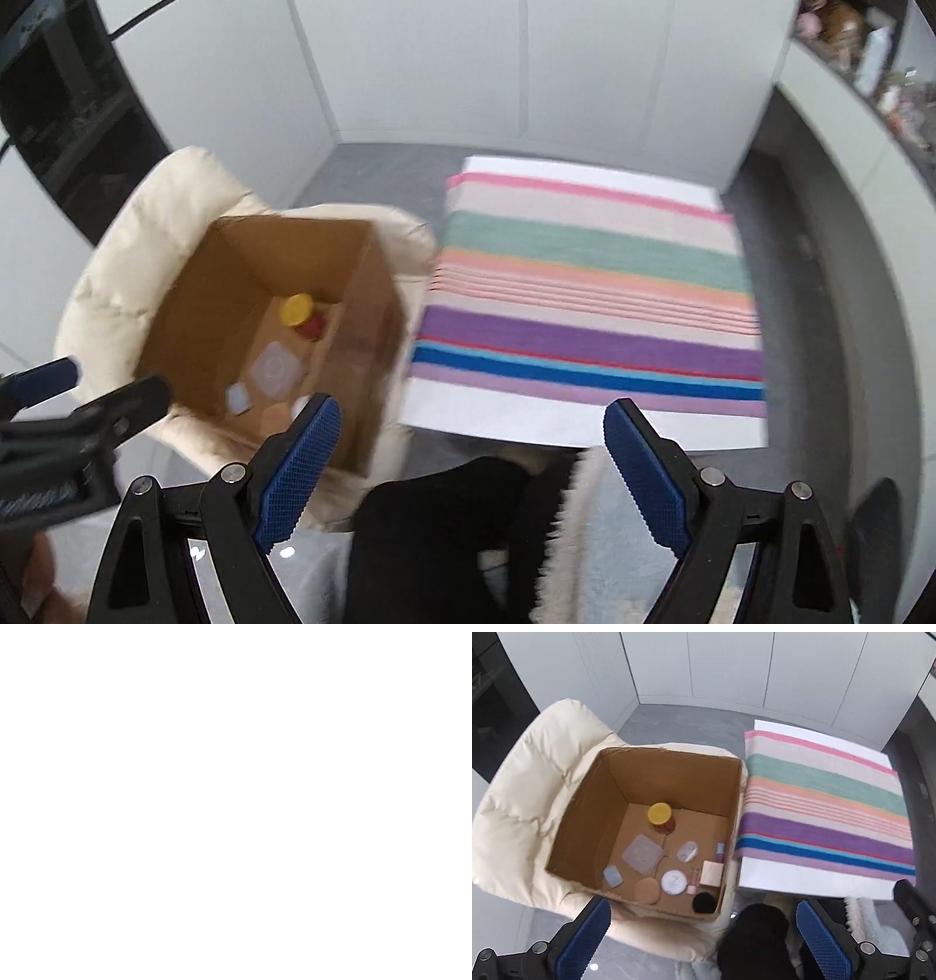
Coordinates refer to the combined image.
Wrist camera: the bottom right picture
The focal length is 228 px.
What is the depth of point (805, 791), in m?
0.56
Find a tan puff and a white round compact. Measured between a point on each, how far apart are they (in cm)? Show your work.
Tan puff: at (646, 890), depth ≈ 49.4 cm
White round compact: at (674, 880), depth ≈ 49.9 cm
Offset across the image ≈ 6.9 cm
Depth offset = 49.9 - 49.4 = 0.5 cm
Total distance = sqrt(offset across the image^2 + depth offset^2) = sqrt(6.9^2 + 0.5^2) = 6.9 cm
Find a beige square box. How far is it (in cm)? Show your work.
Pixel: (712, 874)
Opposite edges: (709, 886), (713, 862)
Size in pixels = sqrt((713 - 709)^2 + (886 - 862)^2) = 24 px
True size ≈ 5.1 cm
Depth = focal length * true size / size in pixels = 228 * 5.1 / 24 = 48.4 cm
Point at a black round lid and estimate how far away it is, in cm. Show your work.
Pixel: (704, 902)
Opposite edges: (692, 902), (717, 902)
Size in pixels = 717 - 692 = 25 px
True size ≈ 5.5 cm
Depth = focal length * true size / size in pixels = 228 * 5.5 / 25 = 50.2 cm
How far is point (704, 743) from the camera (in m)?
1.23
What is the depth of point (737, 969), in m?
0.35
